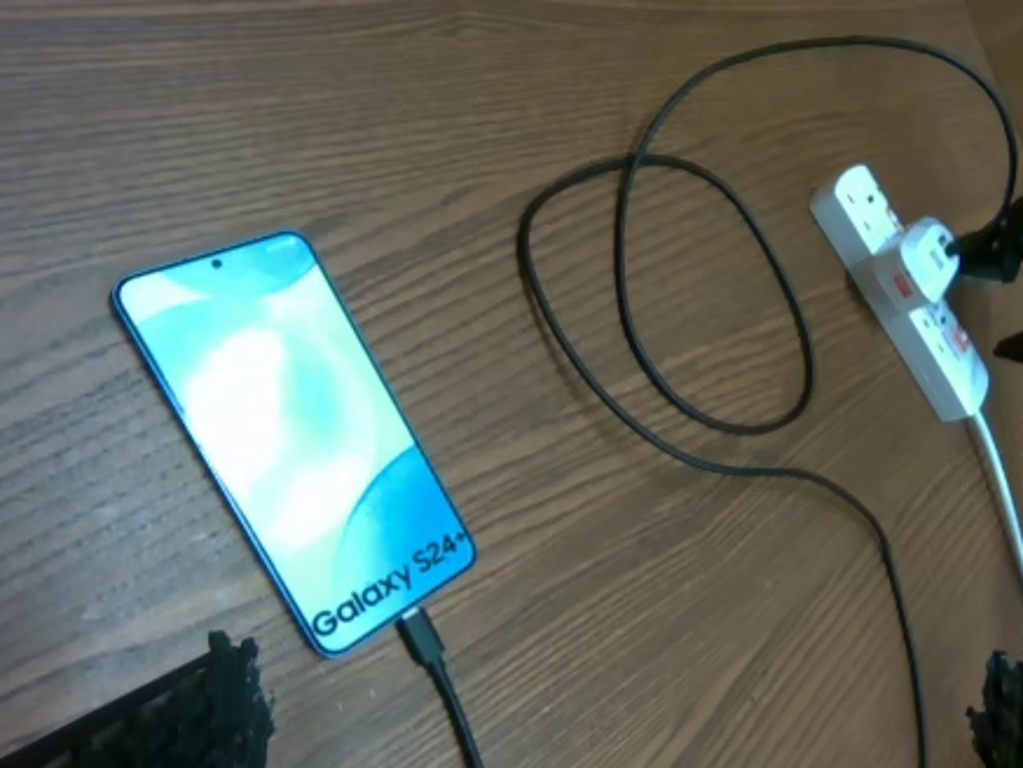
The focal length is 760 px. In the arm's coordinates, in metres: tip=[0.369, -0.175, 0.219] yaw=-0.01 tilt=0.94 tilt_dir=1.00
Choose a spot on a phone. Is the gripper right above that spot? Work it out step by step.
Phone: at (239, 324)
Going straight down, the gripper lands at: (244, 664)
Error right in the picture ≈ -0.022 m
Error up in the picture ≈ 0.124 m
Picture right, in the arm's axes = (cos(yaw), sin(yaw)) = (cos(-0.01), sin(-0.01)) = (1.000, -0.010)
Picture up, in the arm's axes = (-sin(yaw), cos(yaw)) = (0.010, 1.000)
Move = error right × picture right + error up × picture up = -0.022 × (1.000, -0.010) + 0.124 × (0.010, 1.000) = (-0.021, 0.124) m
Goal = tip + move = (0.369, -0.175) + (-0.021, 0.124) = (0.348, -0.051) m
Length of the move = √((-0.021)² + 0.124²) = 0.126 m
Lined up (within 0.02 m)? 0.126 ≥ 0.02, so no
